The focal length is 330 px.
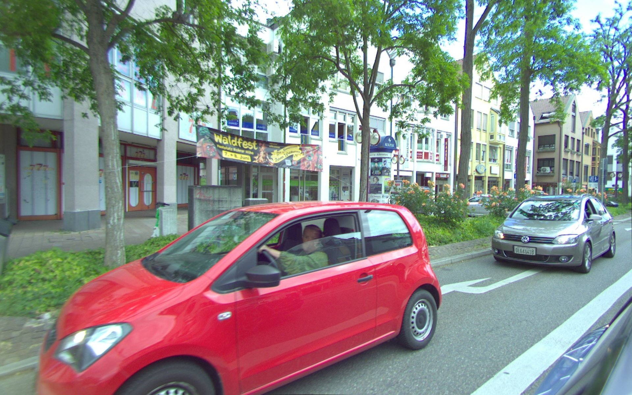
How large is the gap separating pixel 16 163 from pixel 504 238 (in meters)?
15.2

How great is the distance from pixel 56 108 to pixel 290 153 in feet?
25.2

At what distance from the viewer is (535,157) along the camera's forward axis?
45.8 meters

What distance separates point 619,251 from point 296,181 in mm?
18160

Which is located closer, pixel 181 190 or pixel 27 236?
pixel 27 236

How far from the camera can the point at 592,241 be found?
21.6 ft

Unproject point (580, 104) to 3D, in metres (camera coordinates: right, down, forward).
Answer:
(40.88, -13.02, 49.74)

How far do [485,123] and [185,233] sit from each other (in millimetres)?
39864

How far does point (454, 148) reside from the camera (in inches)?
1271

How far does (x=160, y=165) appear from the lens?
1386 centimetres

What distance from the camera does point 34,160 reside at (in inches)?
460

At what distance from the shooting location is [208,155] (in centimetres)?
610

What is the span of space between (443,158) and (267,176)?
1690cm

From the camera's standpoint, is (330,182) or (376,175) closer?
(376,175)

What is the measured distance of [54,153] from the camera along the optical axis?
12056 mm

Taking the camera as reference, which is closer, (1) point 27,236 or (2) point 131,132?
(1) point 27,236

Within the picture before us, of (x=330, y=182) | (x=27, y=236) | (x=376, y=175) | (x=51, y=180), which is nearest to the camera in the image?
(x=27, y=236)

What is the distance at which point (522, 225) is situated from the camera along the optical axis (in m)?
7.04

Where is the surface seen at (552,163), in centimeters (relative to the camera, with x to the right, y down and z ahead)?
(3495, -428, 4744)

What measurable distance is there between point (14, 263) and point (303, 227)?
4.34 m

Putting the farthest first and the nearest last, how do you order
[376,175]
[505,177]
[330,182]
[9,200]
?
1. [505,177]
2. [330,182]
3. [376,175]
4. [9,200]

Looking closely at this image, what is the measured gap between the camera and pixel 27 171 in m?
11.6

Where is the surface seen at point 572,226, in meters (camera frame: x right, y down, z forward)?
(5.26, 0.63, 6.60)
